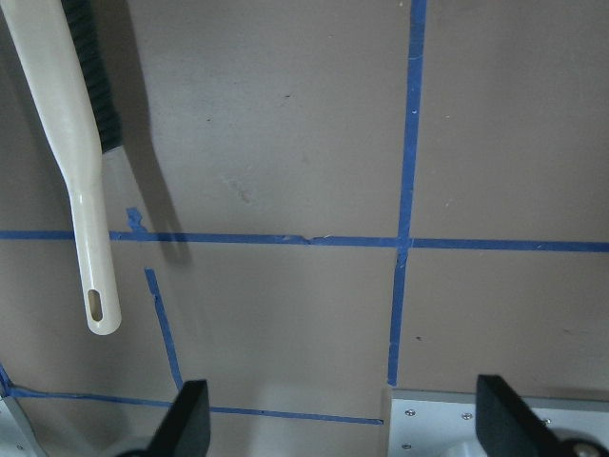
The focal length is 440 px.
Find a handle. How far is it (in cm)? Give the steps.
Pixel: (102, 308)
Opposite edges: (84, 185), (106, 334)
Span in the image = √((106 − 84)² + (334 − 185)²) = 151 px
True span ≈ 11.1 cm
Distance from the camera = focal length × true span ÷ span in the image = 440 × 11.1 ÷ 151 = 32.3 cm
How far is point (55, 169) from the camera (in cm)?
37.5
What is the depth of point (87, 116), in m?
0.289
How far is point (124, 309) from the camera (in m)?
0.446
